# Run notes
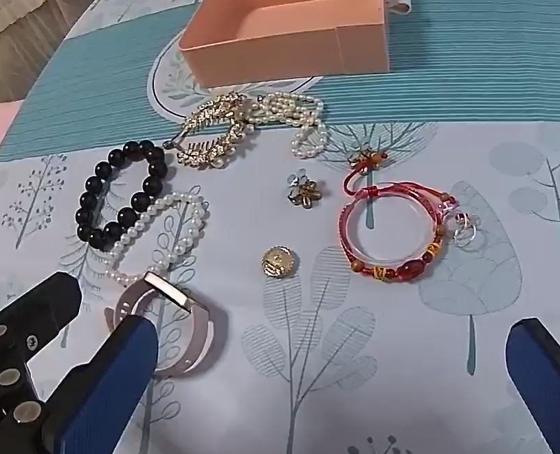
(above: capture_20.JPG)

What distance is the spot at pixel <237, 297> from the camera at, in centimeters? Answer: 25.5
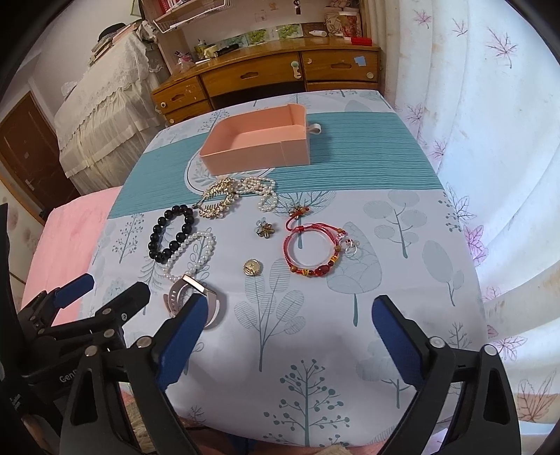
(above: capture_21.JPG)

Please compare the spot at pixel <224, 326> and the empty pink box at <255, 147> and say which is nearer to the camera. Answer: spot at pixel <224, 326>
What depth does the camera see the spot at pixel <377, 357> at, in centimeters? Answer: 17.2
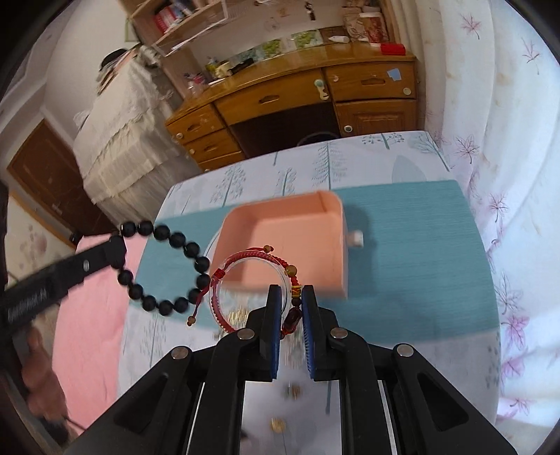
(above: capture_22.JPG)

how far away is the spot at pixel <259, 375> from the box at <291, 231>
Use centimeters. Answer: 26.8
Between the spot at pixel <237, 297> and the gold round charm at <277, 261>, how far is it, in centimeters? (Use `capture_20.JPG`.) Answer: 3.3
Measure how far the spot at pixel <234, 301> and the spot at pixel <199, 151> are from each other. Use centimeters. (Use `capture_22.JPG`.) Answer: 104.6
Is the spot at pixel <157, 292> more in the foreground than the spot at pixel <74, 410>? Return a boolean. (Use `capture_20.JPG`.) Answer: false
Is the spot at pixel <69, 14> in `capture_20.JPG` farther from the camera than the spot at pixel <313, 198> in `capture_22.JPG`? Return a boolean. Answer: true
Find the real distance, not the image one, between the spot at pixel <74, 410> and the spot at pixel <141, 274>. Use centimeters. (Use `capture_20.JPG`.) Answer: 21.2
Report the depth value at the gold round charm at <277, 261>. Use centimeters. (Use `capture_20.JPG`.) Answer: 25.5
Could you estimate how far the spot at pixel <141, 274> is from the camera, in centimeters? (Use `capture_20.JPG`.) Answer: 27.5
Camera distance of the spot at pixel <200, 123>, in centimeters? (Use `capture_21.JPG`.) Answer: 48.7
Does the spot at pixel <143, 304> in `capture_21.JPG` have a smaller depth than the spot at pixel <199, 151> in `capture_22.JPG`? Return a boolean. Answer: true
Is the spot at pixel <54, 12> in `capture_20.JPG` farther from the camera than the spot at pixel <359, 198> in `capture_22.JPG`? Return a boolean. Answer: true
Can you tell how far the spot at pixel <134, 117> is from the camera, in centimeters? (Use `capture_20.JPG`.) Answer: 38.0
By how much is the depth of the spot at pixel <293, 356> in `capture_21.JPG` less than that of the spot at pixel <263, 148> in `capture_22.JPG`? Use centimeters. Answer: 85.4
